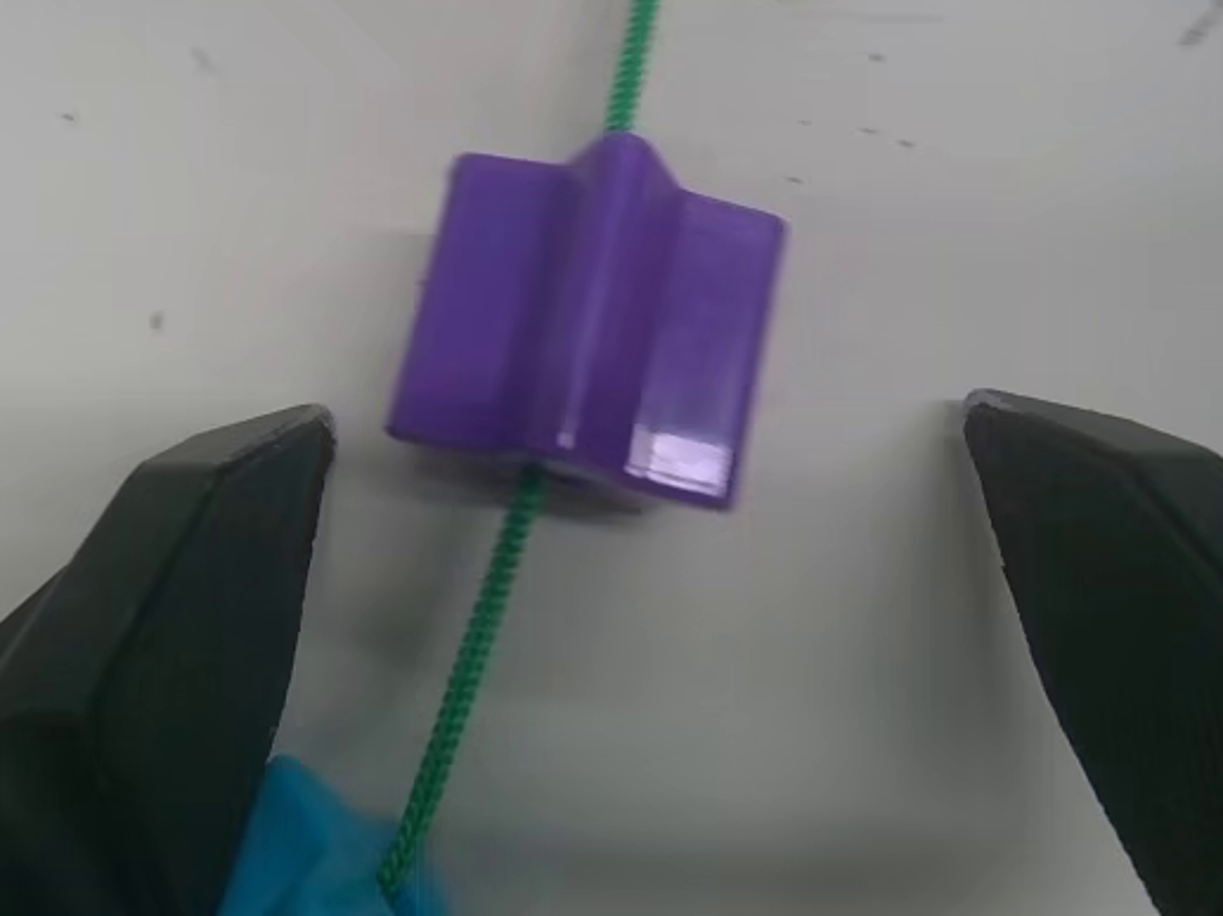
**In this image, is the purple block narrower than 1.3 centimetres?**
no

